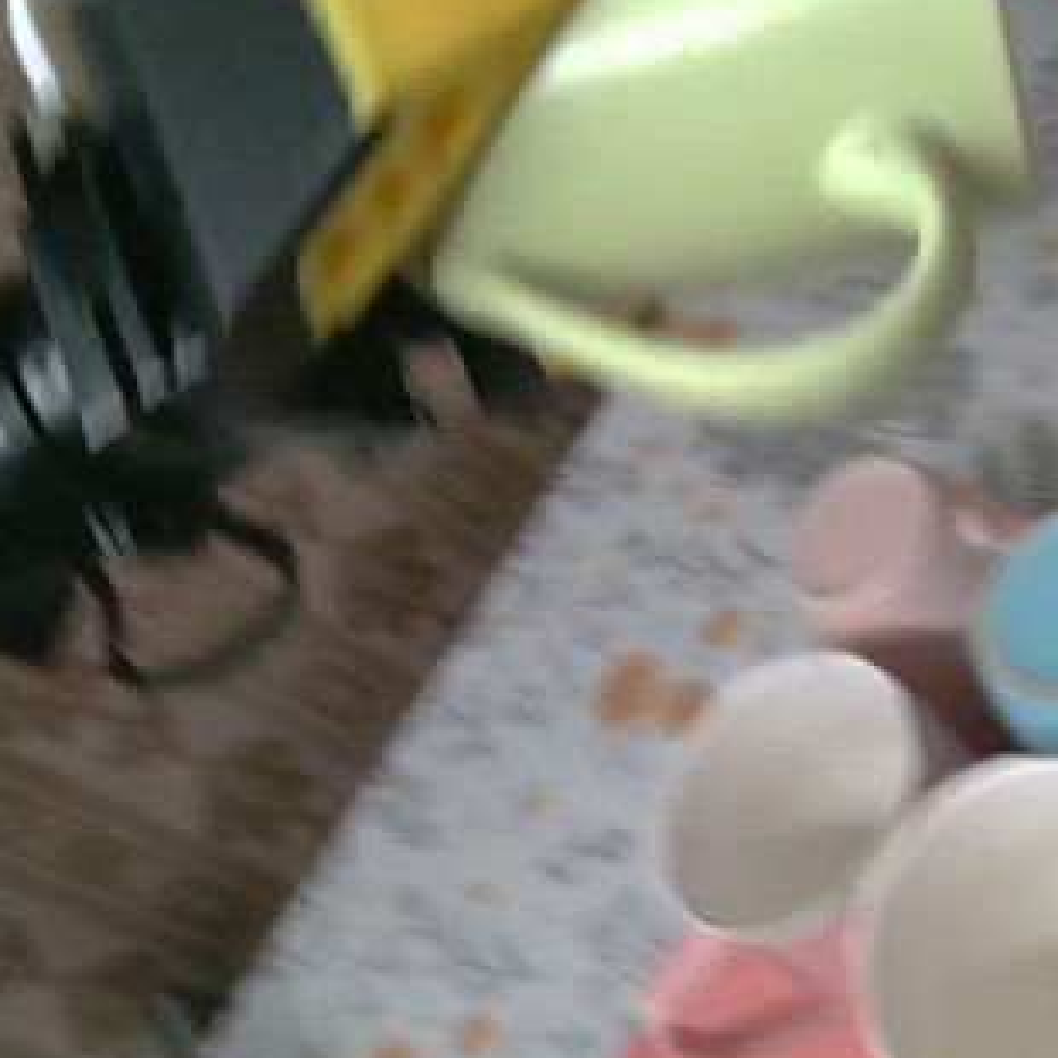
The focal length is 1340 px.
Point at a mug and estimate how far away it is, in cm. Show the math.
Pixel: (755, 42)
Endpoints: (499, 134), (1025, 134)
Span in the image = 1025 - 499 = 526 px
Physical span ≈ 7.3 cm
Distance from the camera = focal length * physical span / span in the image = 1340 * 7.3 / 526 = 18.6 cm
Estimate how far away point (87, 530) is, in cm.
26.6
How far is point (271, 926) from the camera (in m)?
0.787
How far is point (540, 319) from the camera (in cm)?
20.1
